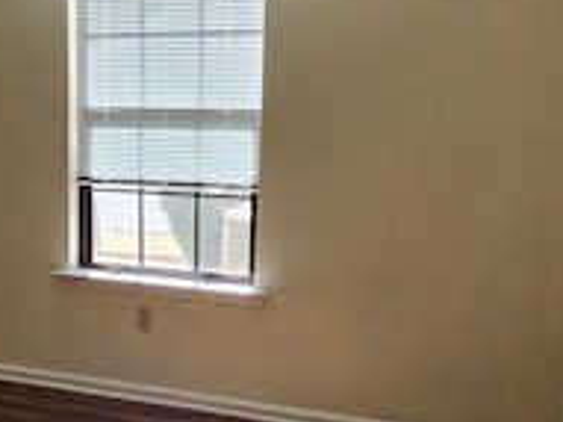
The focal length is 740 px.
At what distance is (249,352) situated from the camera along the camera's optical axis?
331 centimetres

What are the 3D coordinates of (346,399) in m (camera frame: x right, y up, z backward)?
(0.25, -0.81, -3.26)

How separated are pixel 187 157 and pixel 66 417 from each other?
1.29m

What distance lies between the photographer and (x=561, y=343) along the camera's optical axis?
308cm

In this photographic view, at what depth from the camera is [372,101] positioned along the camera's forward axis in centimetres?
307

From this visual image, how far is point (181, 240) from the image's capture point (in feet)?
11.2

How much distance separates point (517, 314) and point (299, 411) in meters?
0.98

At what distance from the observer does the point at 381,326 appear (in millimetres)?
3191

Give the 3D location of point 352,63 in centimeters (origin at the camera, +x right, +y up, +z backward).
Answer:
(25, 58, -306)

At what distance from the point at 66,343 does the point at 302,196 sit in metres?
1.37

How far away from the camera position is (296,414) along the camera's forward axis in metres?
3.30

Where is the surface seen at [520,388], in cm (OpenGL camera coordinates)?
(90, -70, -312)

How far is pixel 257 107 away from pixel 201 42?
0.38 metres

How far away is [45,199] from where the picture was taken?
11.2 feet

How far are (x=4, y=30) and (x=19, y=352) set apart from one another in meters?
1.59

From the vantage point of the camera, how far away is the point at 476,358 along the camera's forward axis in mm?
3140

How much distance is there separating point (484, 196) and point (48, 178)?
75.1 inches

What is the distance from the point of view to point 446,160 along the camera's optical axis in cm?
305
